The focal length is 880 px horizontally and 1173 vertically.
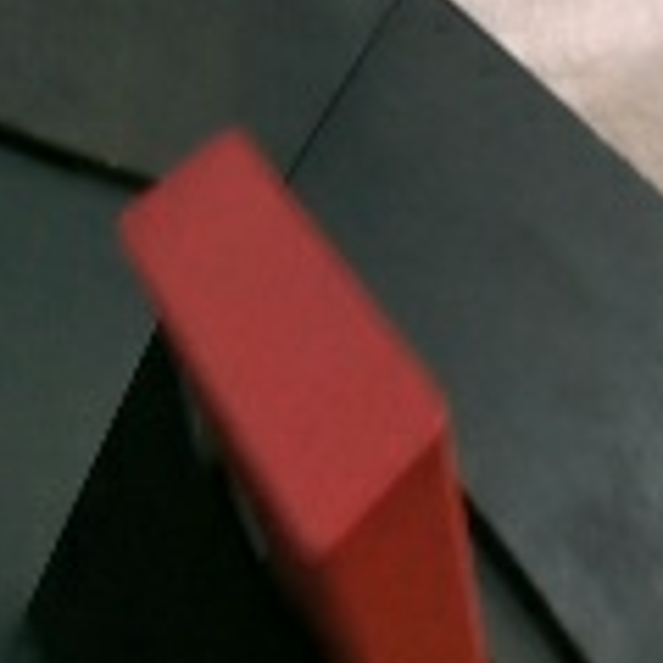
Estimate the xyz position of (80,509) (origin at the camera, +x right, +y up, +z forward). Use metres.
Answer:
(-0.060, -0.032, 0.227)

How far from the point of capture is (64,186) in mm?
417

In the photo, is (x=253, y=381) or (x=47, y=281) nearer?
(x=253, y=381)

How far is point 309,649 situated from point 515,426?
271mm

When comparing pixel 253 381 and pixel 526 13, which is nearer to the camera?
pixel 253 381

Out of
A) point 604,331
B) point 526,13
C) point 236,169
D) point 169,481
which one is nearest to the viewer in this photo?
point 236,169

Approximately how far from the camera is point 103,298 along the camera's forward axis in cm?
36.7

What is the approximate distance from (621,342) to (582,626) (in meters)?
0.125

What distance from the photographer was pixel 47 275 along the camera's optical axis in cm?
35.4

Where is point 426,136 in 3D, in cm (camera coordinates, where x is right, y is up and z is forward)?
(6.0, 9.2, 54.4)

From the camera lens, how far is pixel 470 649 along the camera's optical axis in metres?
0.173

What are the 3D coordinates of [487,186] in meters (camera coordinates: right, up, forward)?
(0.094, 0.065, 0.516)

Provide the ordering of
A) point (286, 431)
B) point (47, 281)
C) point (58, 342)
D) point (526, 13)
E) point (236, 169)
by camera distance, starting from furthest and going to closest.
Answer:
point (526, 13) > point (47, 281) > point (58, 342) > point (236, 169) > point (286, 431)

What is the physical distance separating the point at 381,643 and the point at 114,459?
0.096 m

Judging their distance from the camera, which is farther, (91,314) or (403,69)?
(403,69)

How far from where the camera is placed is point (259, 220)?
5.88 inches

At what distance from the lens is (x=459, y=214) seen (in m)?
0.506

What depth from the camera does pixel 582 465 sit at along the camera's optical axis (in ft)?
1.362

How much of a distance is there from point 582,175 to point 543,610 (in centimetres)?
21.5

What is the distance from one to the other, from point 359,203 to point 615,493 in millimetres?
200

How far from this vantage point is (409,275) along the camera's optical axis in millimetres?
487

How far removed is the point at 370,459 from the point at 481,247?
379mm

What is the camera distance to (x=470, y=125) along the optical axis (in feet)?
1.790
